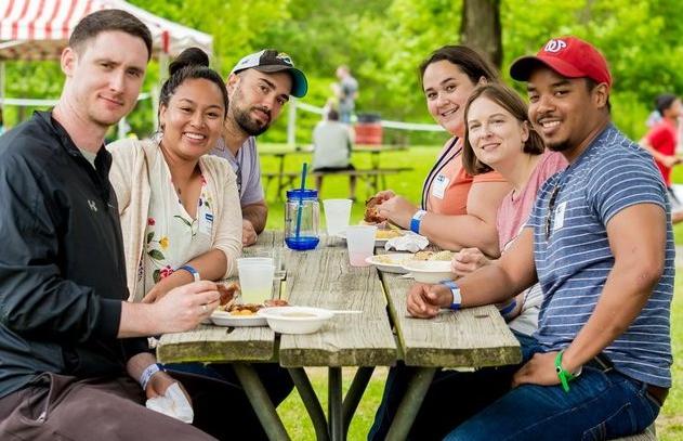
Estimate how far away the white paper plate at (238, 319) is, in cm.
334.4
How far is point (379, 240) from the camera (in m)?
5.160
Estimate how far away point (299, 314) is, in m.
3.338
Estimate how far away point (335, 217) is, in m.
5.506
